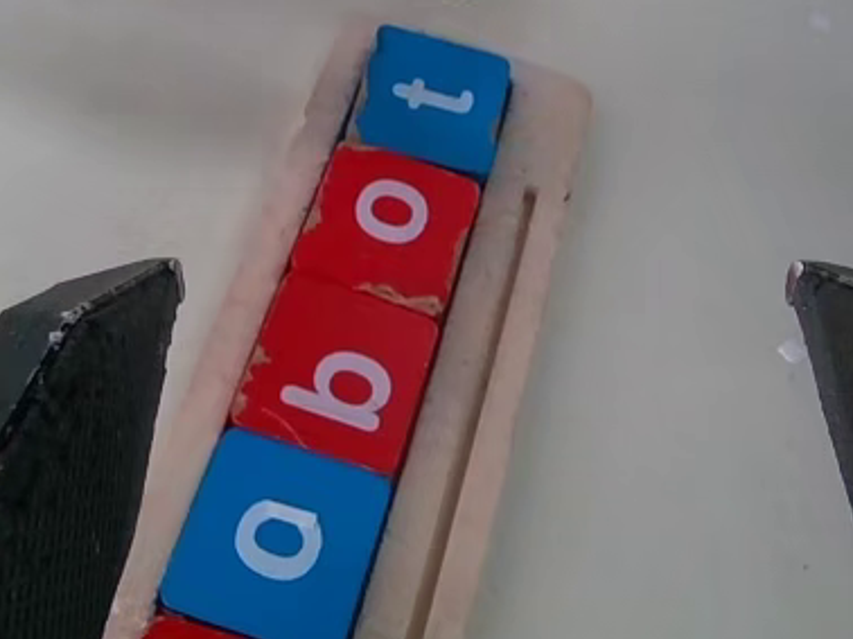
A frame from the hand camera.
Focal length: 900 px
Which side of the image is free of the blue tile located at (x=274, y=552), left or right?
right

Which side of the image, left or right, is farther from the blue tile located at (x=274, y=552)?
right

